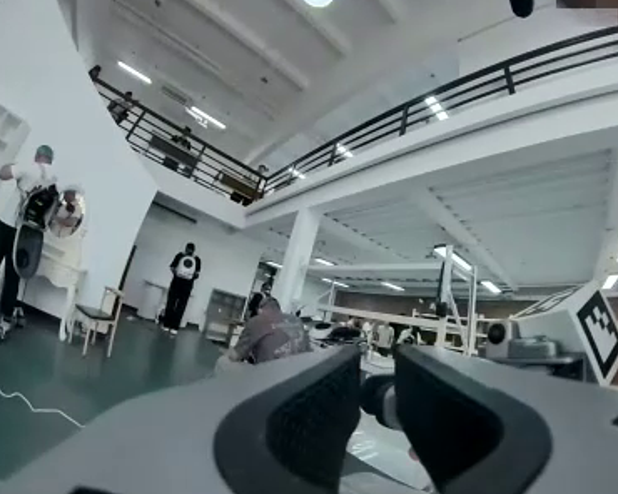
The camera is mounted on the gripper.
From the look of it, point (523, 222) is 243 cm from the camera.
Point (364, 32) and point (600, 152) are 475 cm apart.
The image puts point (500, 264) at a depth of 394 cm.
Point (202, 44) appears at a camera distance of 504 cm.
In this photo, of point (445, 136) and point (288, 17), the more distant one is point (288, 17).
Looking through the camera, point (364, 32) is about 393 cm away.
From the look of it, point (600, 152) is 106 cm from the camera.
